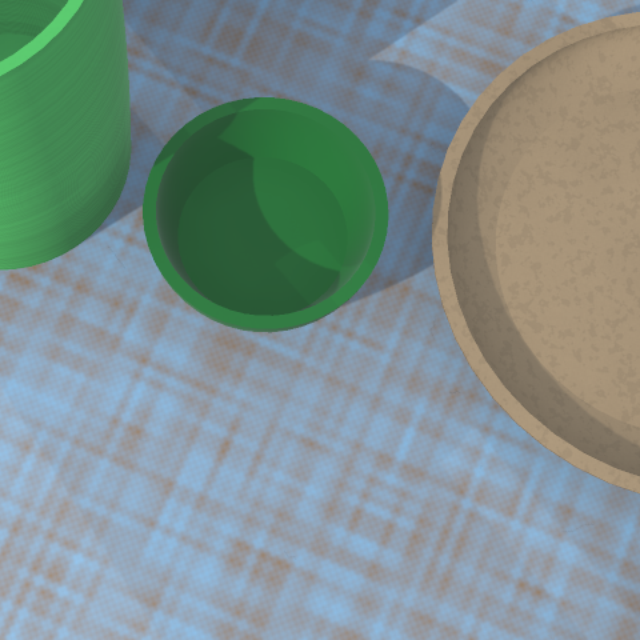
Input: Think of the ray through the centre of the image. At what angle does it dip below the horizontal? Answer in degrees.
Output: 74°
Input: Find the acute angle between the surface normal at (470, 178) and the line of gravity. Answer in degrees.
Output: 29°
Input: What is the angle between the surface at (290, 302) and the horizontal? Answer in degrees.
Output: 0°
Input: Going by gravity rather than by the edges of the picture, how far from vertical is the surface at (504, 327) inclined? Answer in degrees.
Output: 73°
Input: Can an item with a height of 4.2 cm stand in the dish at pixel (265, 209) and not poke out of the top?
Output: no
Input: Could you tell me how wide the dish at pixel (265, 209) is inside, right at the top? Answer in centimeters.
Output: 5.9 cm
